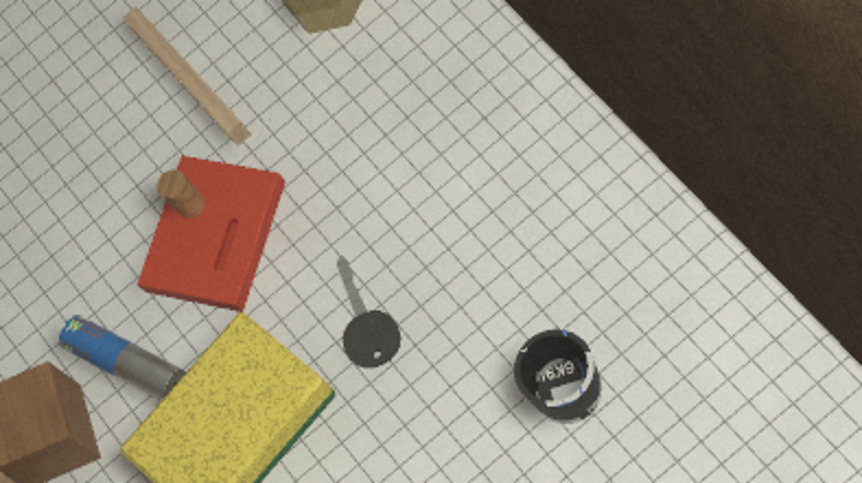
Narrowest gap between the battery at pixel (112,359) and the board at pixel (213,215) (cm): 2.6
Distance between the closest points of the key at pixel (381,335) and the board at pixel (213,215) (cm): 4.0
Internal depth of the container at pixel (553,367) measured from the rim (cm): 3.1
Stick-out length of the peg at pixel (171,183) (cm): 2.6
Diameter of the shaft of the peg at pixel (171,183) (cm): 1.5
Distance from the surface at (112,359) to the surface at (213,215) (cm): 8.6
